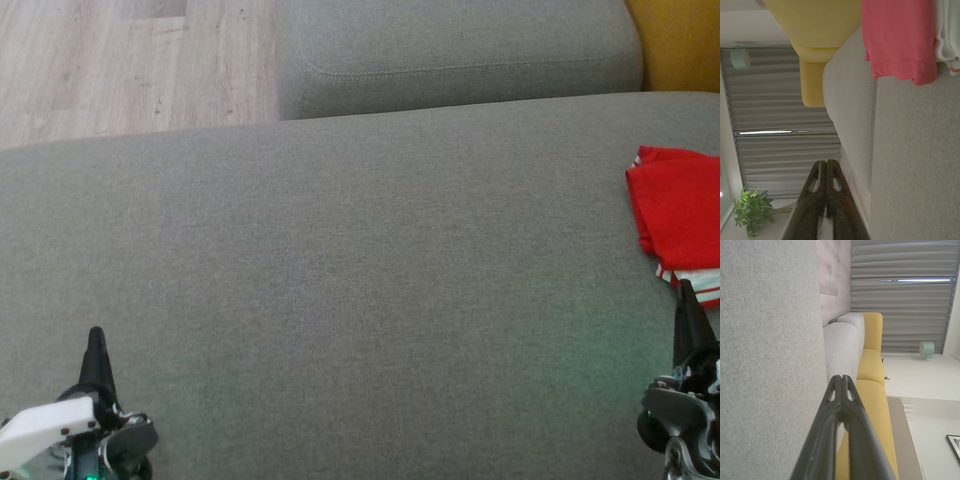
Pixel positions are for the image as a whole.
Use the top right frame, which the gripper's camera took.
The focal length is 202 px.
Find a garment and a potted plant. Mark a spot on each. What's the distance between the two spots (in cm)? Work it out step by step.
Garment: at (910, 31), depth ≈ 14.7 cm
Potted plant: at (752, 211), depth ≈ 333.3 cm
Gap in the image plane ≈ 166.9 cm
Depth gap = 333.3 - 14.7 = 318.6 cm
Straight-line distance = sqrt(gap in the image plane^2 + depth gap^2) = sqrt(166.9^2 + 318.6^2) = 359.7 cm
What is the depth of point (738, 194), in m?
4.237
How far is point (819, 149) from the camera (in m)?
4.003
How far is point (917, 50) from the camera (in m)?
0.139
